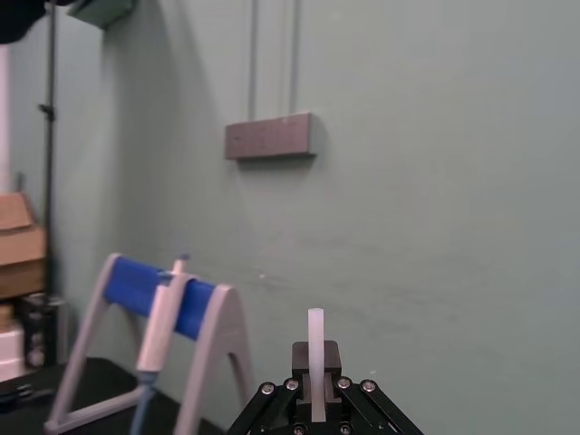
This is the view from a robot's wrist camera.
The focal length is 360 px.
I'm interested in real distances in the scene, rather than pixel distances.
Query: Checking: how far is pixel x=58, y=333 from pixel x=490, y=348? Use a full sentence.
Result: Pixel x=58, y=333 and pixel x=490, y=348 sit about 5.2 ft from each other.
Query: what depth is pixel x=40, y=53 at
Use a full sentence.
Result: Pixel x=40, y=53 has a depth from the camera of 5.8 ft.
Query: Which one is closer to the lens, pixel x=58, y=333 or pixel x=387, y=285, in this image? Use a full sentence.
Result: Between pixel x=58, y=333 and pixel x=387, y=285, the one closer to the camera is pixel x=387, y=285.
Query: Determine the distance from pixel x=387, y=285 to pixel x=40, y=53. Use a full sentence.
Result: Taking depth into account, pixel x=387, y=285 and pixel x=40, y=53 are 6.7 ft apart.
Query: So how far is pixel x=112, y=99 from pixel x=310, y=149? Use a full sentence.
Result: Between pixel x=112, y=99 and pixel x=310, y=149, the distance is 3.1 ft.
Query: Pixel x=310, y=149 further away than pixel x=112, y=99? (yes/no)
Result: No.
